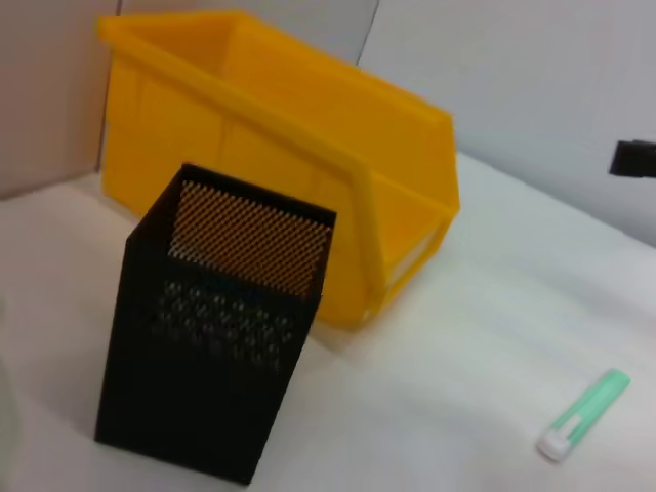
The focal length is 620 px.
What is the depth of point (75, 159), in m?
0.431
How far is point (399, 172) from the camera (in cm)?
45.4
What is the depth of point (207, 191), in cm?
28.3
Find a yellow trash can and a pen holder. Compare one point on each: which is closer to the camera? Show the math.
Yellow trash can: pixel (219, 92), depth ≈ 34.0 cm
Pen holder: pixel (227, 256), depth ≈ 30.0 cm
Comparison: 30.0 < 34.0
Closer to the camera: pen holder
